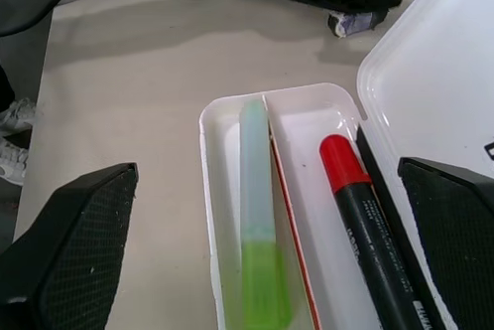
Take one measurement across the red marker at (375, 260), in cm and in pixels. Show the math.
True size ≈ 1.7 cm
Opposite edges: (360, 267), (398, 251)
Size in the image = √((398 - 360)² + (267 - 251)²) = 41 px
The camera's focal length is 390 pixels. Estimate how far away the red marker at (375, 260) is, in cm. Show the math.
Depth = focal length × true size / size in the image = 390 × 1.7 / 41 = 16.2 cm
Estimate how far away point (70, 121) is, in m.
0.243
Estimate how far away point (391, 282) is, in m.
0.159
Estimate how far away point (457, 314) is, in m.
0.077
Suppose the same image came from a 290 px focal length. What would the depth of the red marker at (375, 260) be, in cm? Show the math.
Depth = focal length × true size / size in the image = 290 × 1.7 / 41 = 12.0 cm
